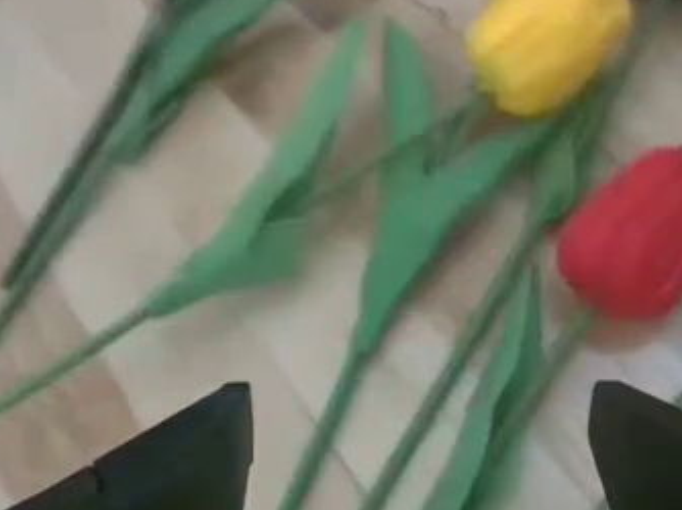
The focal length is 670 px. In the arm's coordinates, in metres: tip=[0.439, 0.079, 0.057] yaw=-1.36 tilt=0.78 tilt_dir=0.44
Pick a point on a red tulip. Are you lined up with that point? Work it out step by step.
Red tulip: pixel (642, 231)
Going straight down, the gripper lands at: (457, 462)
Error right in the image ~ 0.050 m
Error up in the image ~ 0.051 m
Image right, in the arm's axes = (cos(yaw), sin(yaw)) = (cos(-1.36), sin(-1.36)) = (0.209, -0.978)
Image up, in the arm's axes = (-sin(yaw), cos(yaw)) = (0.978, 0.209)
Move = error right * image right + error up * image up = 0.050 * (0.209, -0.978) + 0.051 * (0.978, 0.209) = (0.060, -0.038) m
Target = tip + move = (0.439, 0.079) + (0.060, -0.038) = (0.499, 0.041) m
Distance to move = sqrt(0.060**2 + (-0.038)**2) = 0.071 m
Lined up (within 0.02 m)? 0.071 >= 0.02, so no
